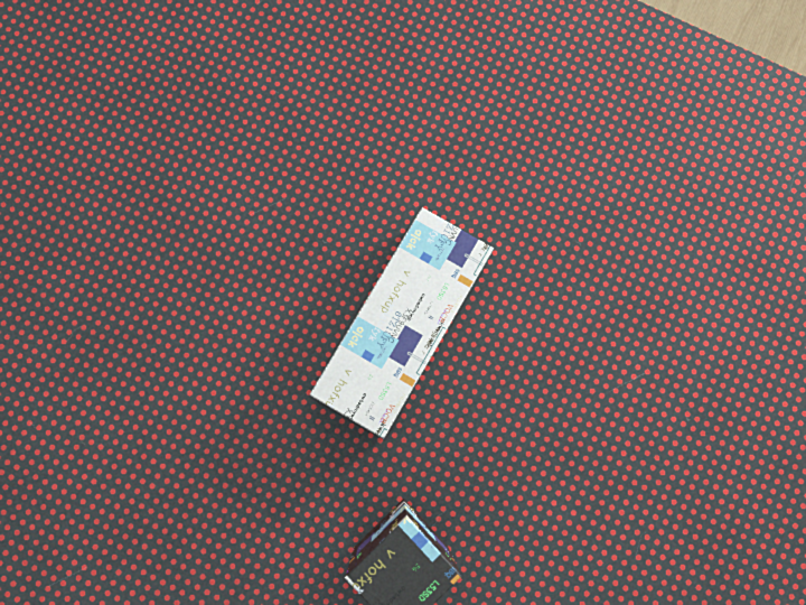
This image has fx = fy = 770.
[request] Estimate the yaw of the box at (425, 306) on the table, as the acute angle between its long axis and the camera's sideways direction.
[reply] 60 deg
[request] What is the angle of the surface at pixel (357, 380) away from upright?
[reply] 90 deg
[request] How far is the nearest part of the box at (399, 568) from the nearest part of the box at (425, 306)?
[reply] 0.05 meters
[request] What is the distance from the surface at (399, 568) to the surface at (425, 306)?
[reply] 0.20 meters
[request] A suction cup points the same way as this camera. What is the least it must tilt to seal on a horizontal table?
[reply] 9 deg
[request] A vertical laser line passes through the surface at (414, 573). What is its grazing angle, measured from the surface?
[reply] 90 deg
